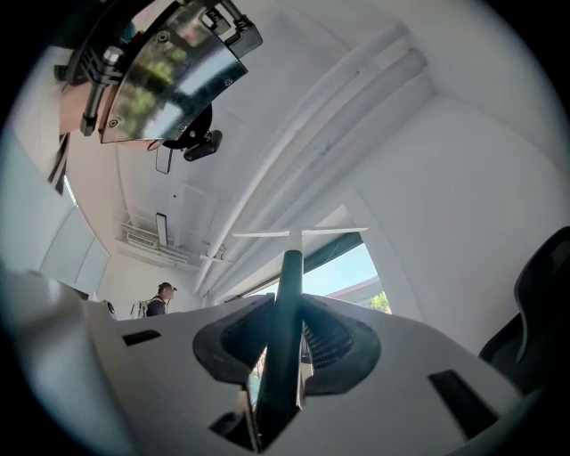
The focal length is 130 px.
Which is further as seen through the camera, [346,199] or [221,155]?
[221,155]

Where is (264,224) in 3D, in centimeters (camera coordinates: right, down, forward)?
(-20.5, -4.1, 116.1)

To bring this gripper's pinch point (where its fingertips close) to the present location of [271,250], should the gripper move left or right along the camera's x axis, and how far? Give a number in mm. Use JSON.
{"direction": "left", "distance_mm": 150}

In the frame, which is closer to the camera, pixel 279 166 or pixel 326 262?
pixel 279 166

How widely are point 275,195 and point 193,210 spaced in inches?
87.19

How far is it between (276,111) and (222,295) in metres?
3.071

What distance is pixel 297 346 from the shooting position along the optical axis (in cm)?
7.8

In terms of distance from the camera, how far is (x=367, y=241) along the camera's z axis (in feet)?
1.932

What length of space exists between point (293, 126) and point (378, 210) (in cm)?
59.4

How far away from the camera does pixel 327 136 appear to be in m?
0.626

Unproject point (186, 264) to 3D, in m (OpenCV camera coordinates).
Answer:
(-2.806, 0.984, 3.167)

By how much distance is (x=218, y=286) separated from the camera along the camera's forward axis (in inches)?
100.26

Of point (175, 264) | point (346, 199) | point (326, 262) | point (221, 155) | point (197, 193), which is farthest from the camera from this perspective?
point (175, 264)

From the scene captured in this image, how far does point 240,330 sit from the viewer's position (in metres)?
0.063

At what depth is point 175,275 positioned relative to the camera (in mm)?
3136

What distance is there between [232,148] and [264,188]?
3.830 feet

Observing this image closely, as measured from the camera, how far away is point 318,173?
0.810m

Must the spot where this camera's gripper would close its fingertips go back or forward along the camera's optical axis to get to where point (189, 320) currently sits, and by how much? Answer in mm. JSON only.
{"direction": "back", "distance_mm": 53}

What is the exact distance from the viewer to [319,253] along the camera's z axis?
1.156 m

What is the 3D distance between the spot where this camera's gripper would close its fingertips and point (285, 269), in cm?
2.4

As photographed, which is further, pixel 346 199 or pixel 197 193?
pixel 197 193

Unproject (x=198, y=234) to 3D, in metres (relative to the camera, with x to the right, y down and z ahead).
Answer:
(-2.086, 0.119, 2.806)

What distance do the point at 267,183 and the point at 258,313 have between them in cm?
88.6

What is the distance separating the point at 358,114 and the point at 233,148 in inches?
61.60

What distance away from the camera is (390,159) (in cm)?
56.6

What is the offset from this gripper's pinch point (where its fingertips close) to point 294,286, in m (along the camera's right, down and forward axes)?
(0.013, -0.004, 0.004)

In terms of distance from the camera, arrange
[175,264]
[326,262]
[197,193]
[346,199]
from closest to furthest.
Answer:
[346,199], [326,262], [197,193], [175,264]
